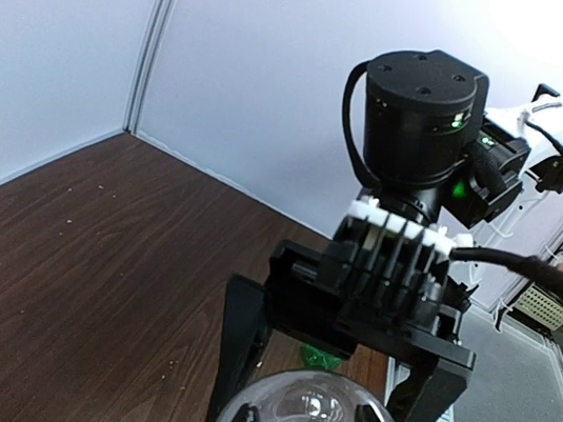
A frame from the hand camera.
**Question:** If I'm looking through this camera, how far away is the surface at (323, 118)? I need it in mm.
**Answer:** 694 mm.

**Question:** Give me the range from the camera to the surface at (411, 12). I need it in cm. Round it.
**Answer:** 56 cm.

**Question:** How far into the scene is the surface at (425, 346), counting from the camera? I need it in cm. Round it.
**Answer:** 14 cm.

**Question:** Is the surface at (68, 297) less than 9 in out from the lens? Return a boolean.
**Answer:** False

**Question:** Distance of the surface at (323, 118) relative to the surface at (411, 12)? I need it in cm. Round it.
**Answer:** 28 cm.

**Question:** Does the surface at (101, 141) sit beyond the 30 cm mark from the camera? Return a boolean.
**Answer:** True

